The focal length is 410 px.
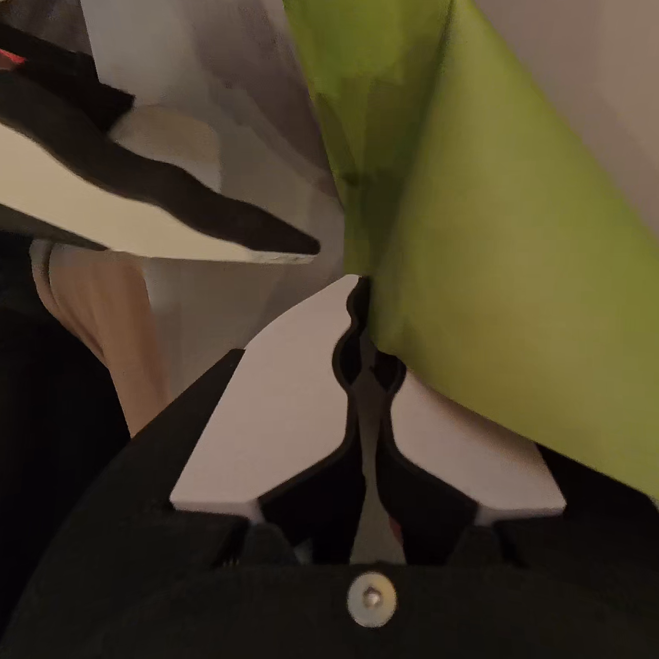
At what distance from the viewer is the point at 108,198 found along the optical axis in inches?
4.14

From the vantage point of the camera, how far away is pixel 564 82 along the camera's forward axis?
103mm

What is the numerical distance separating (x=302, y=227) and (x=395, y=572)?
5.44 inches

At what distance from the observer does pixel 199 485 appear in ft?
0.226

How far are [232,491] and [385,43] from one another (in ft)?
0.358

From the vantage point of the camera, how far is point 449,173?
78mm

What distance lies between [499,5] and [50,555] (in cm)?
16.1

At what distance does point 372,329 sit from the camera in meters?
0.112

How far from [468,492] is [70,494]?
242mm

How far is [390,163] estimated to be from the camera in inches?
4.51

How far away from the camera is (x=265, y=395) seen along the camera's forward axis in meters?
0.085

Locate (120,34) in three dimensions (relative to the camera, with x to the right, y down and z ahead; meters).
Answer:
(-0.121, -0.175, 0.253)

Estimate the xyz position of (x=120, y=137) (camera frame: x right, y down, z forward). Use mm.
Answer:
(-60, -56, 126)

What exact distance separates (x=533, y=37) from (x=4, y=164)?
0.138 meters

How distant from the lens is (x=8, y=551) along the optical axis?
0.685 feet

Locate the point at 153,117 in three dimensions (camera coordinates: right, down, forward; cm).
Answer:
(-5.5, -6.8, 13.6)

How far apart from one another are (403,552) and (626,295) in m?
0.122

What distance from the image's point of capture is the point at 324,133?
12.8cm
